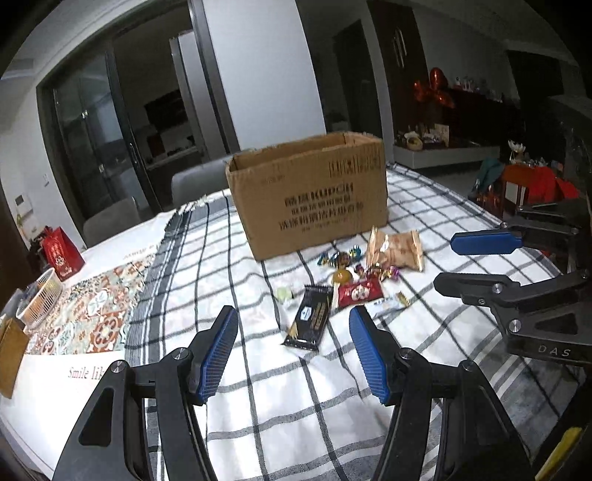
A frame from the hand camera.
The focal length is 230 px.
the black bar at x=309, y=321 width (real):
0.04 m
the red packet at x=359, y=292 depth estimate:
0.25 m
camera range to the open cardboard box at x=311, y=192:
0.31 m
